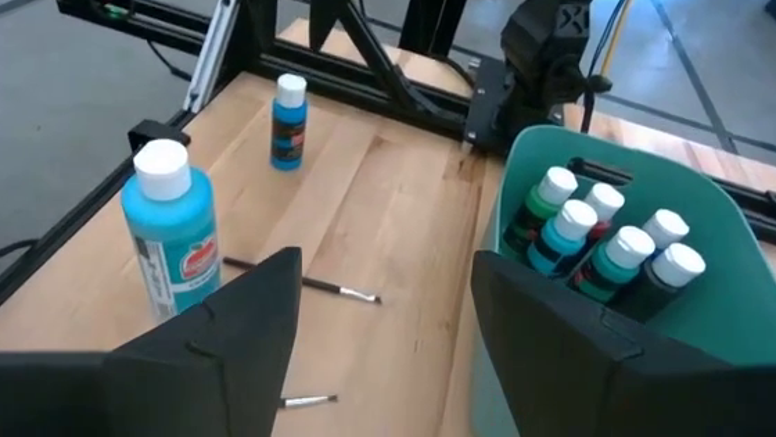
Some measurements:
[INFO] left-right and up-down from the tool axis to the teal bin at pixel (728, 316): right by 265 mm and down by 146 mm
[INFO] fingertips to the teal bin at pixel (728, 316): 351 mm
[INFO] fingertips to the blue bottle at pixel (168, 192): 173 mm
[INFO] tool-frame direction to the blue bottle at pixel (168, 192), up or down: down
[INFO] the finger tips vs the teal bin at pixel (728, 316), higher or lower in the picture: higher
